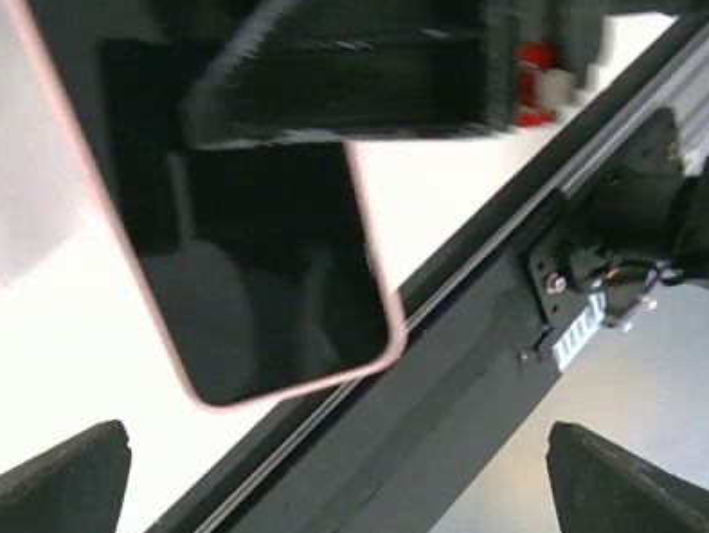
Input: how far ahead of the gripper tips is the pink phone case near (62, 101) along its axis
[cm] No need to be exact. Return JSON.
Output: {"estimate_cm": 9}
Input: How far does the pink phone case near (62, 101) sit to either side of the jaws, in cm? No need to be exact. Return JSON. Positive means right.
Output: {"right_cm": -7}
